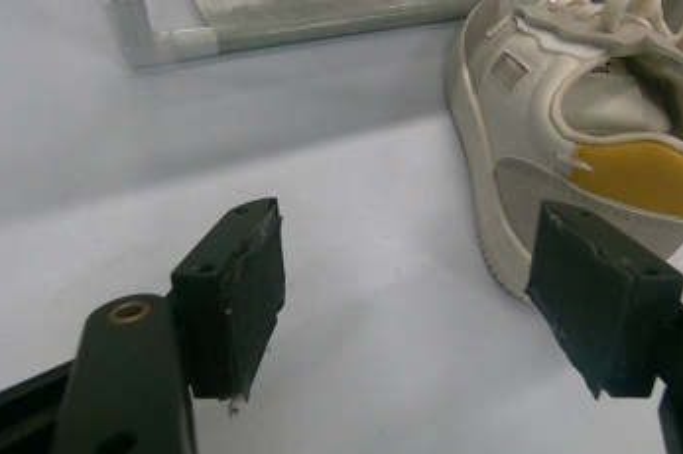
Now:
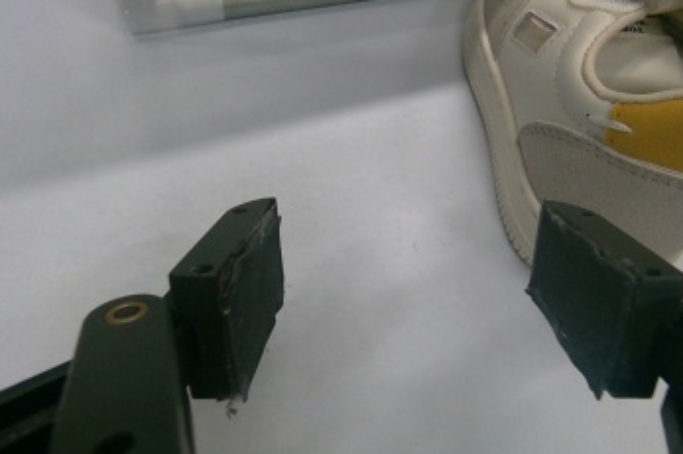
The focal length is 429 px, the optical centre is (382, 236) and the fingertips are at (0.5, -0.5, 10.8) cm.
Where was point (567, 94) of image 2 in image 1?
[536, 133]
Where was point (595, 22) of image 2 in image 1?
[562, 67]
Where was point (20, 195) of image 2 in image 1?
[21, 222]
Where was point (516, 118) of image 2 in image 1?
[493, 151]
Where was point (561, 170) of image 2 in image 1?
[532, 202]
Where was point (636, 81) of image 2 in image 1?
[602, 120]
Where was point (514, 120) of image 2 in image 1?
[491, 153]
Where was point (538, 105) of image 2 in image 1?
[511, 141]
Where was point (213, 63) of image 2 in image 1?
[208, 96]
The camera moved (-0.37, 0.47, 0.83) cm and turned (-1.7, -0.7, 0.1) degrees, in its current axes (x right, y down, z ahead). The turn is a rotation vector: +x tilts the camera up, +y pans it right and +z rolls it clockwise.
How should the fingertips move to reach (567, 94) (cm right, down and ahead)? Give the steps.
Same point in image 1: (536, 133)
Lens distortion: small
Without the rotation = (536, 133) rotated by (1.7, 0.7, -0.1) degrees = (543, 119)
Shift in y = 119 - 94 = 25 px
Pixels from centre = 119 - 236 = -117 px
Depth = (focal length × move down - pixels from centre × move ahead) / shift = (429 × 0.47 - (-117) × 0.83) / 25 = (201.63 - (-97.11)) / 25 = 298.74 / 25 = 11.9 cm
Right of the camera = (x - centre x) × depth / focal length = (567 - 382) × 11.9 / 429 = 5.1 cm
Down from the camera = (y - centre y) × depth / focal length = (94 - 236) × 11.9 / 429 = -3.9 cm
Offset = (right, down, depth) - fingertips = (5.1, -3.9, 11.9) - (0.5, -0.5, 10.8) = (4.6, -3.4, 1.1) cm
Between the fingers? no
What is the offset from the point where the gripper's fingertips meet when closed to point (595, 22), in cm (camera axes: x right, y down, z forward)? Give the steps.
Same point in image 1: (562, 67)
Lens distortion: small
Without the rotation = (562, 67) rotated by (1.7, 0.7, -0.1) degrees = (570, 51)
Shift in y = 51 - 22 = 29 px
Pixels from centre = 51 - 236 = -185 px
Depth = (focal length × move down - pixels from centre × move ahead) / shift = (429 × 0.47 - (-185) × 0.83) / 29 = (201.63 - (-153.55)) / 29 = 355.18 / 29 = 12.2 cm
Right of the camera = (x - centre x) × depth / focal length = (595 - 382) × 12.2 / 429 = 6.1 cm
Down from the camera = (y - centre y) × depth / focal length = (22 - 236) × 12.2 / 429 = -6.1 cm
Offset = (right, down, depth) - fingertips = (6.1, -6.1, 12.2) - (0.5, -0.5, 10.8) = (5.6, -5.6, 1.4) cm
Between the fingers? no
